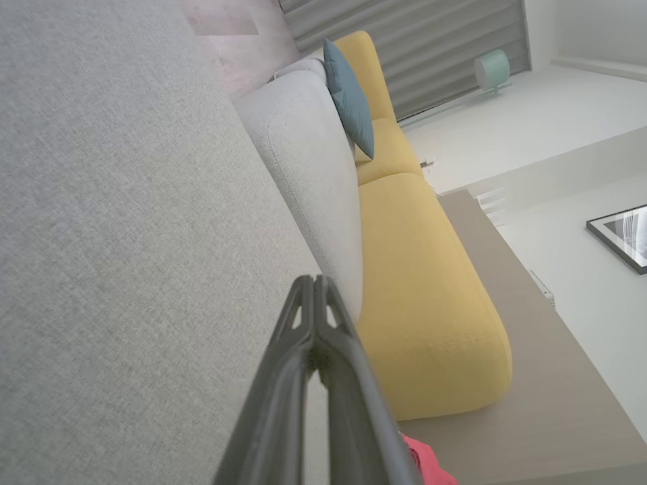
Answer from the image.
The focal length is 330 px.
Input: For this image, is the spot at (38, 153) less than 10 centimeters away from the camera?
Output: no
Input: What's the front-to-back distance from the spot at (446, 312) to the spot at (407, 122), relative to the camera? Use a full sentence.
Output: The depth of the spot at (407, 122) minus the depth of the spot at (446, 312) comes out to 267.3 centimeters.
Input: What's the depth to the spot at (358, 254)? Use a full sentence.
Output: The distance from the camera to the spot at (358, 254) is 99.3 centimeters.
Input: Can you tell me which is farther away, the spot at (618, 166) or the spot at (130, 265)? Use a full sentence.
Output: Comparing the spot at (618, 166) with the spot at (130, 265), the object at greater depth is the spot at (618, 166).
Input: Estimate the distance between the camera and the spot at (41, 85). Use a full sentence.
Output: The spot at (41, 85) lies at roughly 16.2 centimeters from the camera.
